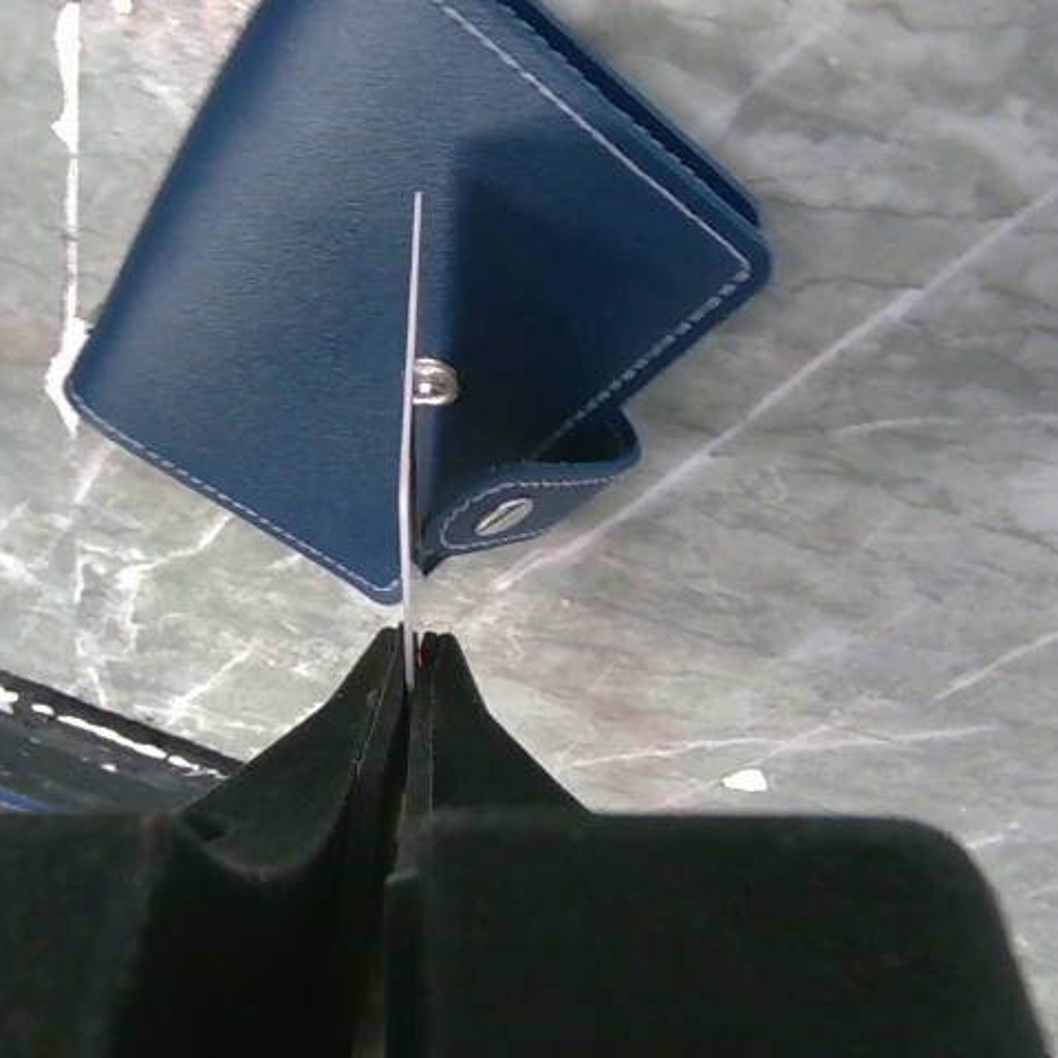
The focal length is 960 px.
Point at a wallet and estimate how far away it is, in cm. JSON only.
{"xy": [380, 100], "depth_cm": 12.9}
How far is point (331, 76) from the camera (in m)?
0.128
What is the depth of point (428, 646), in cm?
13.1
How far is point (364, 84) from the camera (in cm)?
12.8
